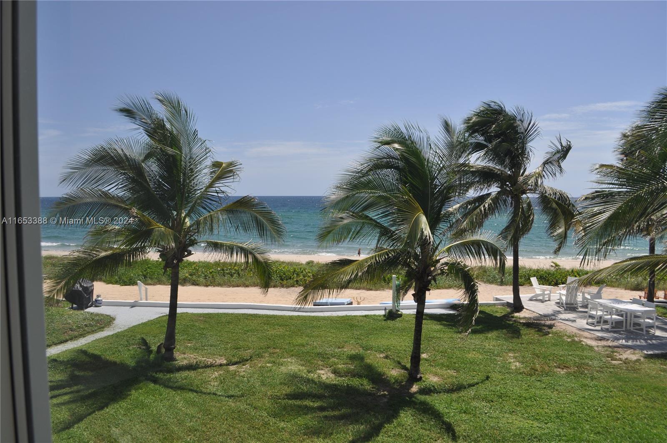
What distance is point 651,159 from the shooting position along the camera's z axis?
166 inches

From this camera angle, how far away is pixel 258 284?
17.2 m

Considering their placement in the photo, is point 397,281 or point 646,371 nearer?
point 646,371

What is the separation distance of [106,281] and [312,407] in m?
4.79

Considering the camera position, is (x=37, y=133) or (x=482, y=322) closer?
(x=37, y=133)

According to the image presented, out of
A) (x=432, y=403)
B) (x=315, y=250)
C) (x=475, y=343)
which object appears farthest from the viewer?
(x=315, y=250)

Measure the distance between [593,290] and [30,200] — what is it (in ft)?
55.0

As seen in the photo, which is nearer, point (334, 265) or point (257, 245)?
point (334, 265)

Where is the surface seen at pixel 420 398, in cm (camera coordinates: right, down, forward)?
(133, 268, 606)

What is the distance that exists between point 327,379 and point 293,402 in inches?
44.1

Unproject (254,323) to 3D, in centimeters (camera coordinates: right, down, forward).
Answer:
(-205, 263, 1031)

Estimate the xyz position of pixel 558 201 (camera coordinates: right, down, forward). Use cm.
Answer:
(641, -58, 1137)

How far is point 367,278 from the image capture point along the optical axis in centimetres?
620

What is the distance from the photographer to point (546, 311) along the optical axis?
1221cm

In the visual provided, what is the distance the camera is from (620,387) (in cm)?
619

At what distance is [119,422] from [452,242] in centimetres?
539

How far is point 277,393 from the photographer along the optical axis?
19.4 feet

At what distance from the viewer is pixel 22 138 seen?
1461 millimetres

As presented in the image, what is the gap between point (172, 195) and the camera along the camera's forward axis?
7.23m

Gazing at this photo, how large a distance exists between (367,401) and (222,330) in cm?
484

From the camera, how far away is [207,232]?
7535 mm

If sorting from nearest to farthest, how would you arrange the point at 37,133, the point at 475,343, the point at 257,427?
the point at 37,133, the point at 257,427, the point at 475,343

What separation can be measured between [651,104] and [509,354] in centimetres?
511
